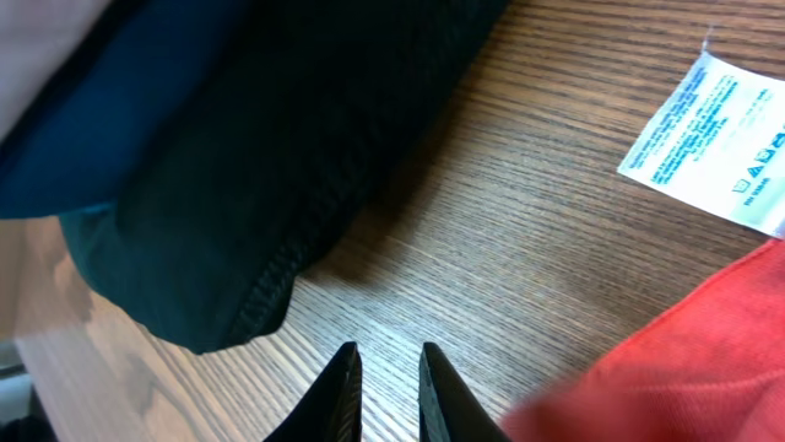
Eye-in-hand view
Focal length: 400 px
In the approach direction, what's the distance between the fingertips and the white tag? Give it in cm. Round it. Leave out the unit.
3
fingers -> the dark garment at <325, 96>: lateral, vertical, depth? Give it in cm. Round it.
2 left, then 5 up, then 6 forward
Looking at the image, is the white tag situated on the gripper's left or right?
right
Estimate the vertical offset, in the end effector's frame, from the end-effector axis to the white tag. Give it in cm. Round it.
4 up
